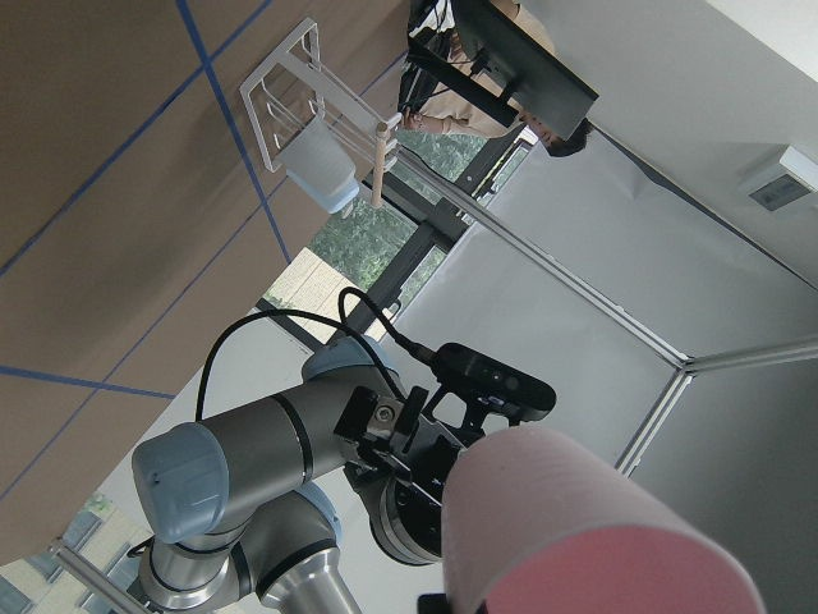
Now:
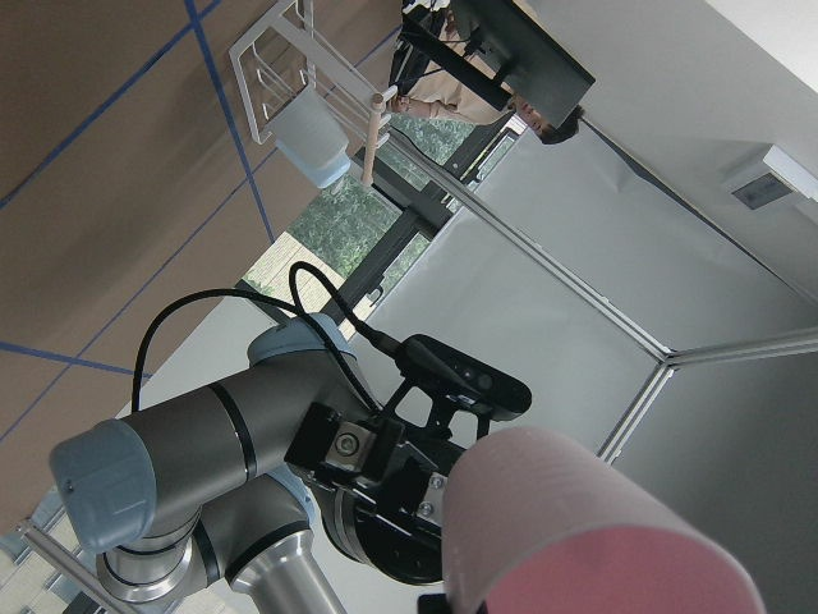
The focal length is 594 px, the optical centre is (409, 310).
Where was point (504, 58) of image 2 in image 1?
[509, 76]
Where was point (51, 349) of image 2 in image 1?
[79, 376]
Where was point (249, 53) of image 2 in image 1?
[259, 88]
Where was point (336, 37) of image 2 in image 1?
[343, 66]
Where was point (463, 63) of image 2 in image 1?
[470, 83]
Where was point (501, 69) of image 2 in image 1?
[507, 87]
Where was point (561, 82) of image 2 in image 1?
[566, 98]
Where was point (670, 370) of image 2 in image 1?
[688, 377]
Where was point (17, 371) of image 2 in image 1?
[47, 398]
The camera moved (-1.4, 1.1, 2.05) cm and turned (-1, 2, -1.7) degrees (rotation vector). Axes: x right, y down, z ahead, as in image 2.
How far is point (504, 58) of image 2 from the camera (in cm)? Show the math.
Match in image 1: (509, 76)
Lens distortion: small
Without the rotation = (509, 76) rotated by (1, -2, 1.7) degrees = (495, 68)
Shift in y = 68 - 58 = 10 px
Pixels from centre = 68 - 310 = -242 px
Depth = (focal length * move down - pixels from centre * move ahead) / shift = (594 * 1.1 - (-242) * 2.05) / 10 = (653.4 - (-496.1)) / 10 = 1149.5 / 10 = 115.0 cm
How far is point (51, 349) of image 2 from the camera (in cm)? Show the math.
Match in image 1: (79, 376)
Lens distortion: small
Without the rotation = (79, 376) rotated by (1, -2, 1.7) degrees = (50, 356)
Shift in y = 356 - 349 = 7 px, too small to triangulate
Depth by eye ~ 81.0 cm
